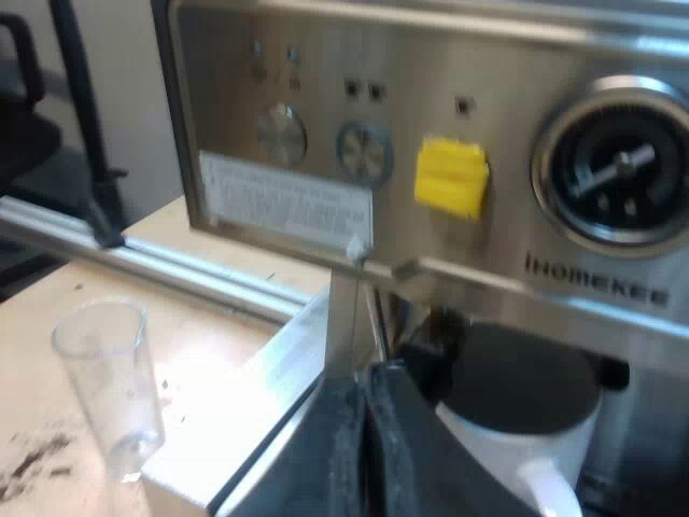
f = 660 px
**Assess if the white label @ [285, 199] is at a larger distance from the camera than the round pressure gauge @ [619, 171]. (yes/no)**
Yes.

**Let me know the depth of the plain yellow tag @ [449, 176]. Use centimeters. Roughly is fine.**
19 centimeters.

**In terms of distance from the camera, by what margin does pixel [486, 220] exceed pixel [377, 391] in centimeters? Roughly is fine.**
Around 9 centimeters deeper.

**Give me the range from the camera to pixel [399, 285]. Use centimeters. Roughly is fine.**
Somewhere near 22 centimeters.

